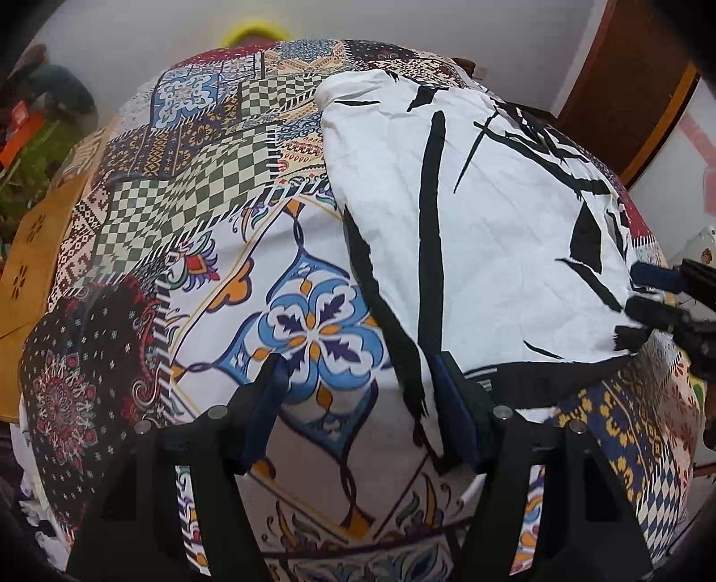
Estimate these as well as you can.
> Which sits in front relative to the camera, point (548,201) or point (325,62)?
Closer: point (548,201)
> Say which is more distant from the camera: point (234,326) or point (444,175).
Point (444,175) is farther.
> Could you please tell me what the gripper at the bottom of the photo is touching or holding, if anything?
The gripper's right finger appears to be touching the edge of the white and black cloth, though I can't be sure it is gripping it.
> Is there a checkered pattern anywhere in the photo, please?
Yes, there are checkered patches in the photo.
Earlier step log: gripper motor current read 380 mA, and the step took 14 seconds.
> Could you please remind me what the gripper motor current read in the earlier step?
It read 380 mA.
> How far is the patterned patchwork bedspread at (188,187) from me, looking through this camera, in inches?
Looks like 9.0 in.
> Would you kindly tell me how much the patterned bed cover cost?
I'm sorry, but I can't tell its price from a photo.
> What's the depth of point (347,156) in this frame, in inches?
Close to 6.7 in.
